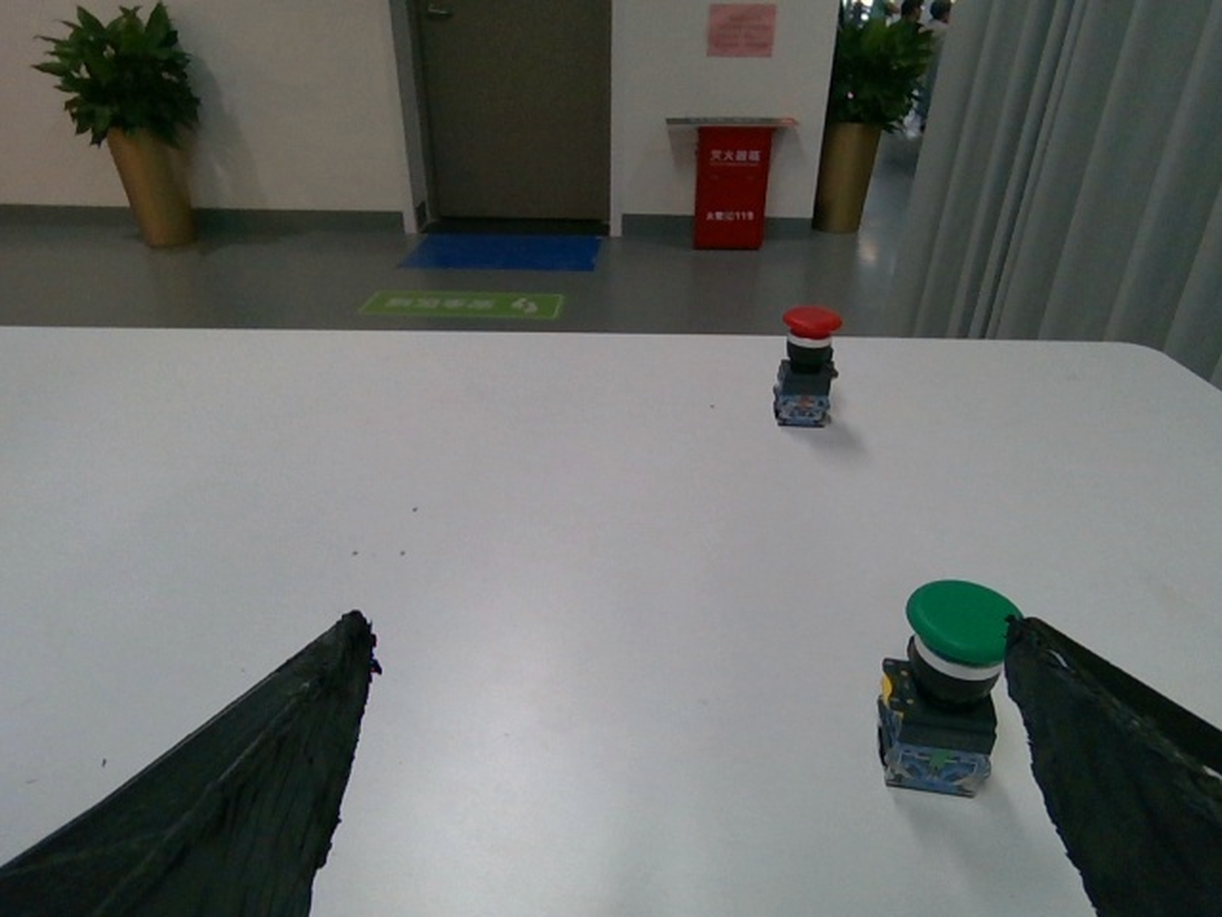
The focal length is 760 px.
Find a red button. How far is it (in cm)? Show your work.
Position in the image: (812, 323)
Opposite edges: (785, 322), (841, 322)
Apparent size = 841 - 785 = 56 px
True size ≈ 3.5 cm
Distance from the camera = focal length × true size / apparent size = 760 × 3.5 / 56 = 47.5 cm
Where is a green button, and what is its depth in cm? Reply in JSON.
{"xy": [957, 616], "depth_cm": 24.0}
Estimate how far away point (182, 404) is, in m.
0.55
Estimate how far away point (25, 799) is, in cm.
27.5
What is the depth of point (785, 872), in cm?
25.3
